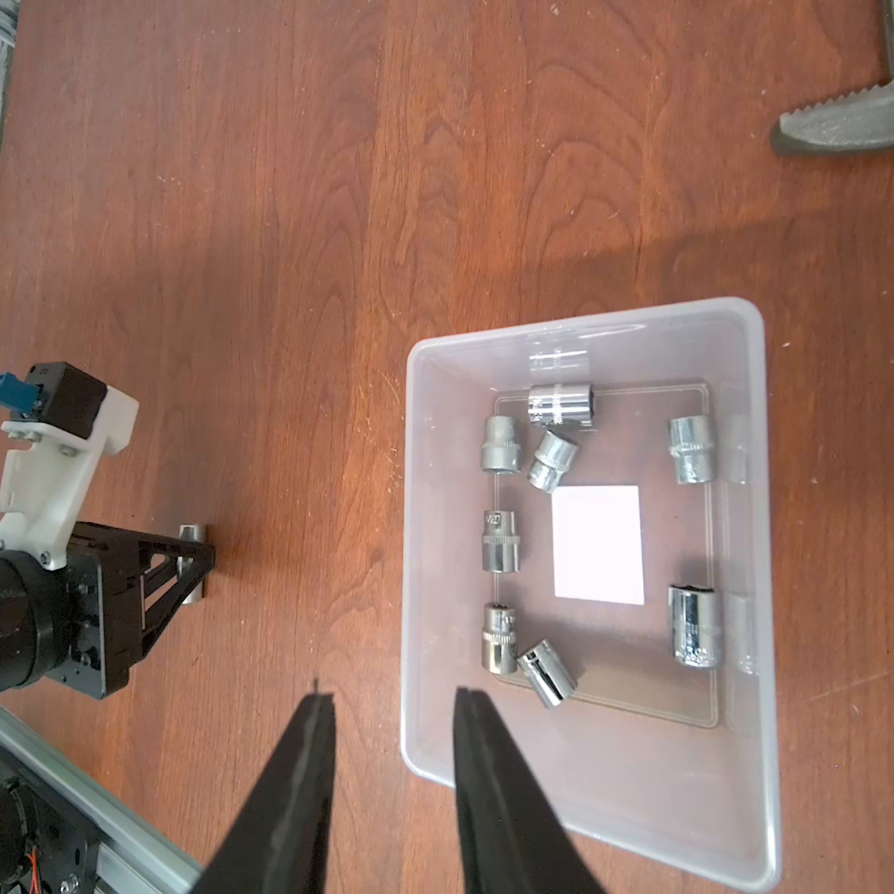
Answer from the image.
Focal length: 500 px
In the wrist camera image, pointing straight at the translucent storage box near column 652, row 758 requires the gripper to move down.
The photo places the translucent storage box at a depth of 19 centimeters.
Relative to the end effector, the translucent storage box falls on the right.
